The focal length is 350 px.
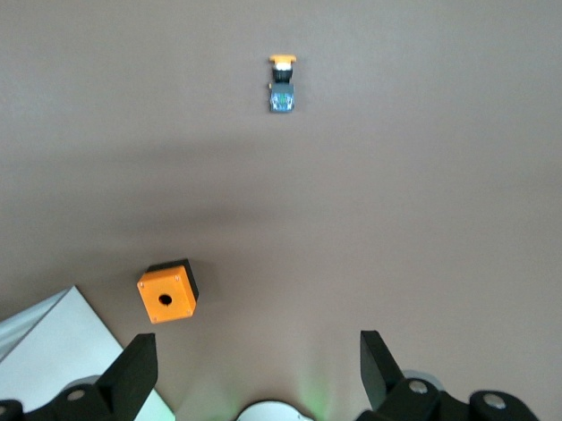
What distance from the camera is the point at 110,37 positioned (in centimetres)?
49.6

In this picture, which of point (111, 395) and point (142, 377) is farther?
point (142, 377)

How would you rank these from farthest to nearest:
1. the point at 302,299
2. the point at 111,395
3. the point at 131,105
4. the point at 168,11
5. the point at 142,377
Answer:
the point at 302,299 → the point at 131,105 → the point at 168,11 → the point at 142,377 → the point at 111,395

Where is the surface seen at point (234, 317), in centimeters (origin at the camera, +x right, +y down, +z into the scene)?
(-8.8, 20.0, 64.4)

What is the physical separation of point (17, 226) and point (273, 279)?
0.442 meters

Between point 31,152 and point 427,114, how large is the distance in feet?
2.052

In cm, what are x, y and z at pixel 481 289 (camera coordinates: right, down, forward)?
(37.5, 14.8, 64.4)

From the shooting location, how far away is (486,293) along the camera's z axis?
648 mm

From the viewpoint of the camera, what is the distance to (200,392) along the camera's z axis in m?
0.696

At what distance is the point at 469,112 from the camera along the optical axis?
21.43 inches

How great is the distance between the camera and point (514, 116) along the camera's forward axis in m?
0.549

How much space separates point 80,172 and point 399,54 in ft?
1.740

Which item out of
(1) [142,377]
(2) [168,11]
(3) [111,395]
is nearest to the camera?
(3) [111,395]

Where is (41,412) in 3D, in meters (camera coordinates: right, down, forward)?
(-0.073, 0.062, 0.105)

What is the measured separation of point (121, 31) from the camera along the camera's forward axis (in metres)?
0.494

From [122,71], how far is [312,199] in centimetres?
35.1

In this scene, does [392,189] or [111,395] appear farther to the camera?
[392,189]

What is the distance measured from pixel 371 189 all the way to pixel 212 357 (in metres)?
0.438

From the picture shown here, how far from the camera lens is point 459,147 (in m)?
0.561

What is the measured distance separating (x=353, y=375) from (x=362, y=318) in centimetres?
13.7

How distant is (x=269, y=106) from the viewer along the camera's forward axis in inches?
20.98

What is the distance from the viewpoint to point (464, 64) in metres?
0.523

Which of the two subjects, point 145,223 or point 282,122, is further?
point 145,223
